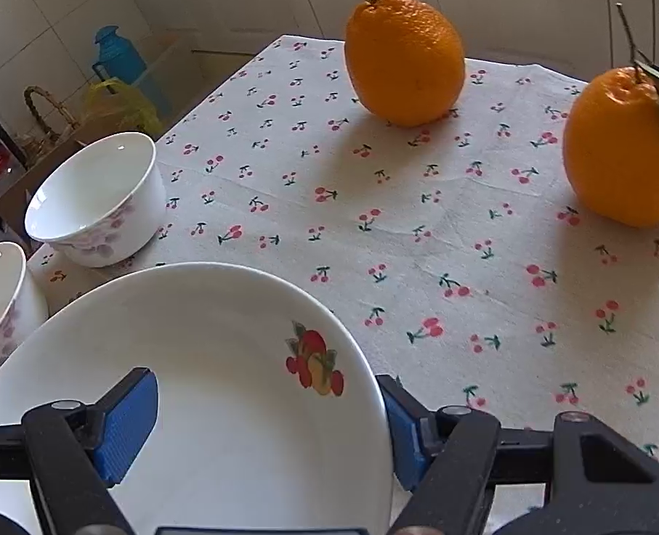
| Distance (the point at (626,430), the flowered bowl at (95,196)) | 0.387 m |
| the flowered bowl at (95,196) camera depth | 0.394 m |
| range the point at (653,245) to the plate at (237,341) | 0.221 m |
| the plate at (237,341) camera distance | 0.164 m |
